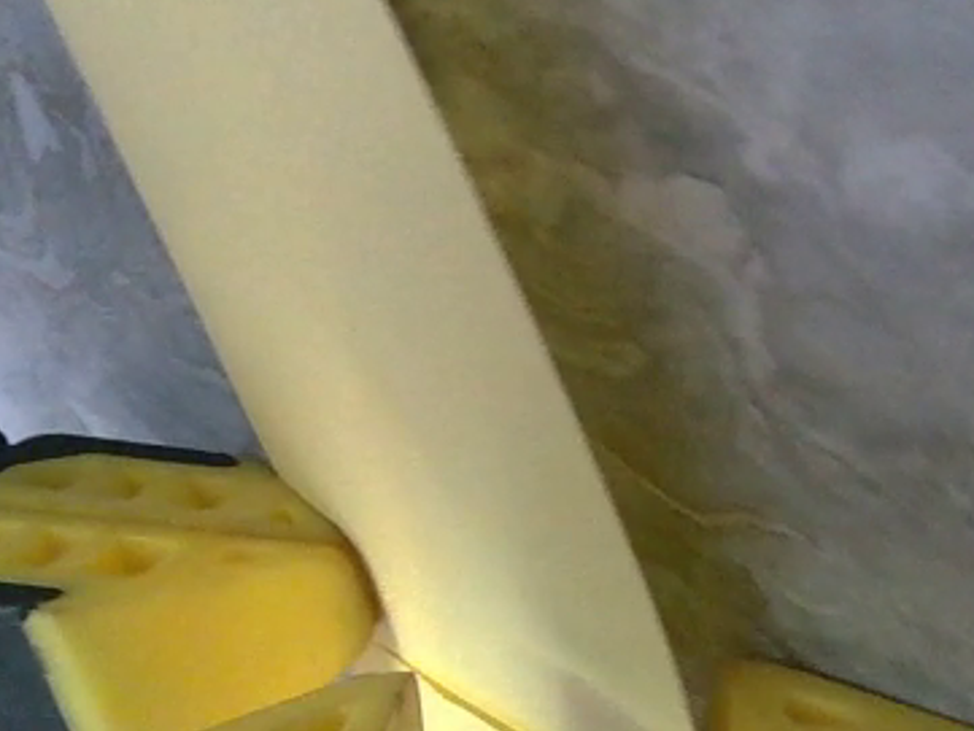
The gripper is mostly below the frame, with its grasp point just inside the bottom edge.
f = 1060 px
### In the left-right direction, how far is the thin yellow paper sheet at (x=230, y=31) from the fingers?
3.5cm to the left, more or less.

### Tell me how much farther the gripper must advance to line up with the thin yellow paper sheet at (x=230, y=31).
4.4cm.

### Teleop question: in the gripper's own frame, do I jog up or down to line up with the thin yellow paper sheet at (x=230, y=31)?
The gripper should go up.

